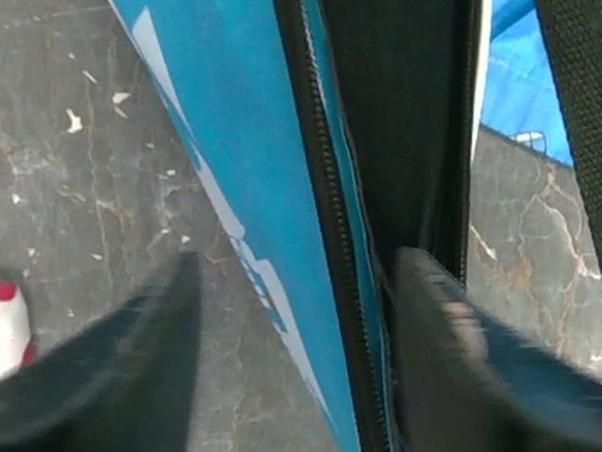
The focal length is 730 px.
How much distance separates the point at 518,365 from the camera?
88 millimetres

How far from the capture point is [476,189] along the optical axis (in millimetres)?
324

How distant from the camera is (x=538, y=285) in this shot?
326 mm

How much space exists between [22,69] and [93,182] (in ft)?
0.21

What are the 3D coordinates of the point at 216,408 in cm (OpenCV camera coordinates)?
(-3.9, 8.5, 34.7)

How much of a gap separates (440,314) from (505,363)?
1.8 cm

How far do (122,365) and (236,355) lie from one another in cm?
25.8

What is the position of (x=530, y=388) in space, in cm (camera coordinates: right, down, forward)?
(2.5, 1.8, 8.1)

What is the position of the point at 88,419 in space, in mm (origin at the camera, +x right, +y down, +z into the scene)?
(-21, 19, 72)

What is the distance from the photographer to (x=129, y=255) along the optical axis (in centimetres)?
34.4

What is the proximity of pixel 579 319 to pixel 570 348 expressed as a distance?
1.3 centimetres

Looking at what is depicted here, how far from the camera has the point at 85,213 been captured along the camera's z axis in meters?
0.34

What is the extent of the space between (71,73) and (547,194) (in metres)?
0.23

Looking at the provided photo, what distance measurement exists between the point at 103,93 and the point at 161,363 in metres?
0.26

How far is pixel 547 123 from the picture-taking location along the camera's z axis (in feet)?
1.03

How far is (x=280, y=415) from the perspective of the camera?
0.34m

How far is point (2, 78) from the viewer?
34.2 cm

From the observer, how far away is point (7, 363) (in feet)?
1.09
